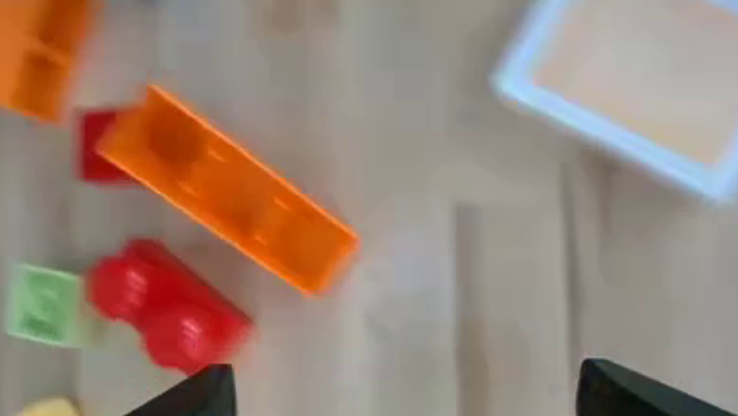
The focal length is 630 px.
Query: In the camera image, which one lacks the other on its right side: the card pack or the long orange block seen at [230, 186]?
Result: the card pack
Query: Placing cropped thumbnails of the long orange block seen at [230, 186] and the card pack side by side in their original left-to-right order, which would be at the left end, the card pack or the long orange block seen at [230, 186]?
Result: the long orange block
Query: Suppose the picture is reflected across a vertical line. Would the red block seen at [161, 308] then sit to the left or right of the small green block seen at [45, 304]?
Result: left
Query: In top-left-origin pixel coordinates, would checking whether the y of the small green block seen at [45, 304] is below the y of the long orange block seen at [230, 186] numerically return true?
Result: no
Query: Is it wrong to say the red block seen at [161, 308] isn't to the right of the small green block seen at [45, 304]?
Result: yes
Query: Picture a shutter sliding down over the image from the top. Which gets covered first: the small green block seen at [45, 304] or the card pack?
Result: the card pack
